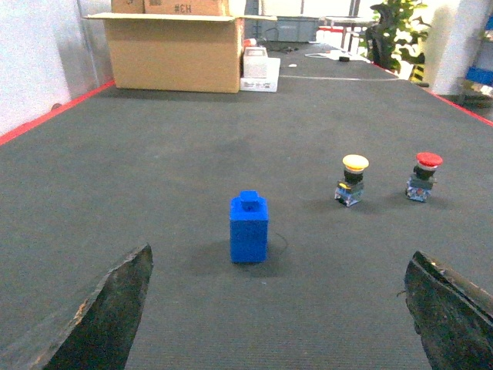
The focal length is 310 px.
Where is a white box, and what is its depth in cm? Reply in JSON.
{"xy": [264, 85], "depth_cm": 116.6}
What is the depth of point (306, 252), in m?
0.42
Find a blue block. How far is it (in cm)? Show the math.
Pixel: (249, 212)
Edge pixels: (249, 190), (249, 262)
Size in the image = 262 − 190 = 72 px
Real size ≈ 9.3 cm
Distance from the camera = focal length × real size / size in the image = 310 × 9.3 / 72 = 40.0 cm
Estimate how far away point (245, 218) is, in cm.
36.4
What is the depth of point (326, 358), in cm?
29.8
